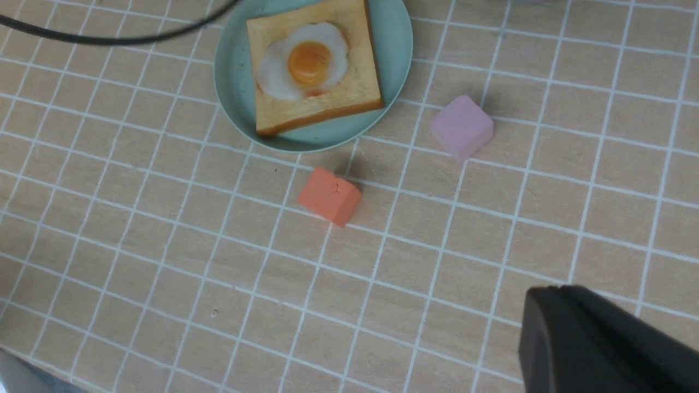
What's the distance from my viewpoint to point column 248, row 158?
A. 0.816 metres
B. 1.450 metres
C. 0.460 metres
Answer: C. 0.460 metres
what's the real distance point column 108, row 192 to point column 15, row 341
A. 0.166 metres
B. 0.244 metres
Answer: A. 0.166 metres
What's the distance to point column 572, row 54 from the camera position?
A. 0.411 metres
B. 0.795 metres
Answer: A. 0.411 metres
What's the camera depth reading for point column 36, row 71?
A. 1.083 metres
B. 0.386 metres
C. 0.545 metres
D. 0.768 metres
Answer: C. 0.545 metres
depth from camera for point column 15, row 341
A. 0.334 metres
B. 0.949 metres
C. 0.473 metres
D. 0.670 metres
Answer: C. 0.473 metres
does point column 108, row 192 sit further than 0.67 metres away from the lens
A. Yes
B. No
Answer: B. No
Is the camera closer to point column 142, row 102 than to point column 361, row 287?
A. Yes
B. No
Answer: B. No
